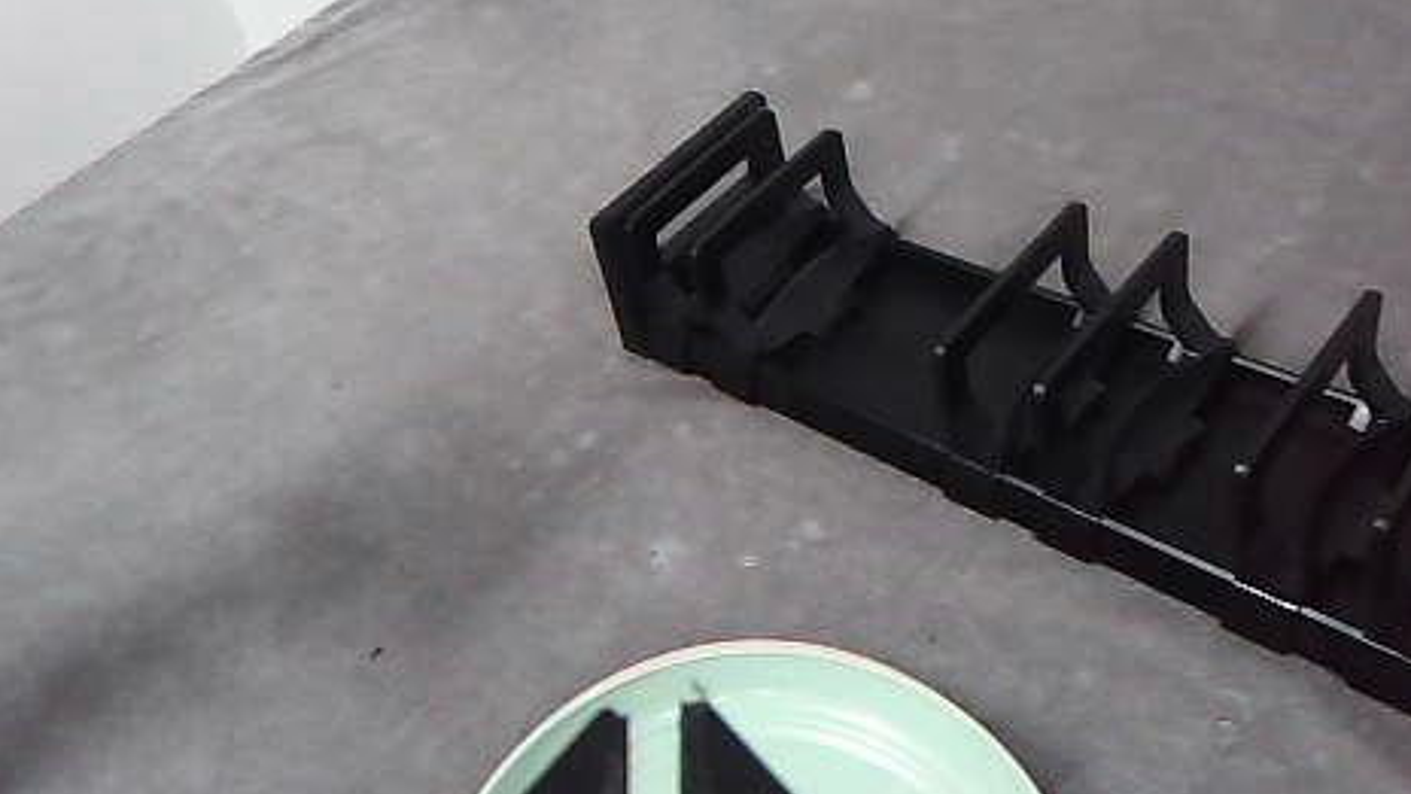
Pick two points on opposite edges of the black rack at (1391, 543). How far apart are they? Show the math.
Actual span: about 12.8 cm
Opposite edges: (1030, 528), (1169, 234)
Apparent span = sqrt((1169 - 1030)^2 + (528 - 234)^2) = 325 px
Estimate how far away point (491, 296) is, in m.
0.729
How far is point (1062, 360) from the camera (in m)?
0.505
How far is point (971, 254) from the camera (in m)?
0.670
